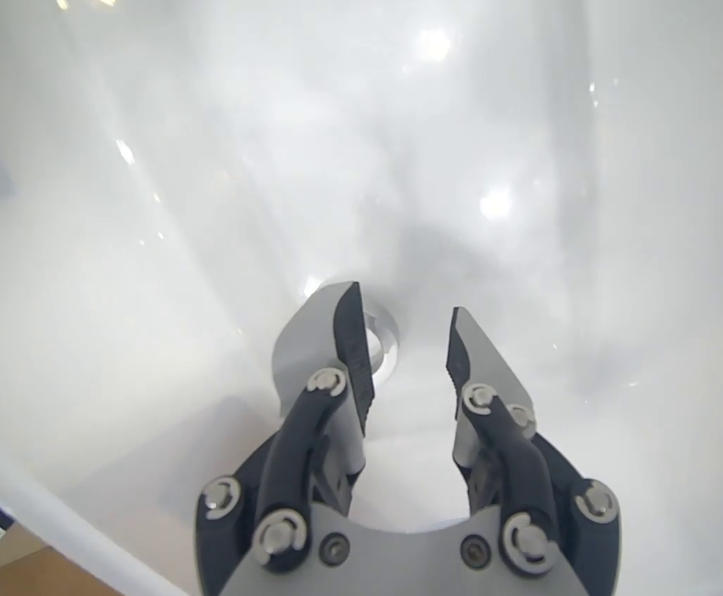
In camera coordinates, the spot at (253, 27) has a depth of 11.6 centimetres.
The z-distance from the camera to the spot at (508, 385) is 9.6 centimetres.
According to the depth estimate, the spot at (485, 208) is 13.5 centimetres from the camera.
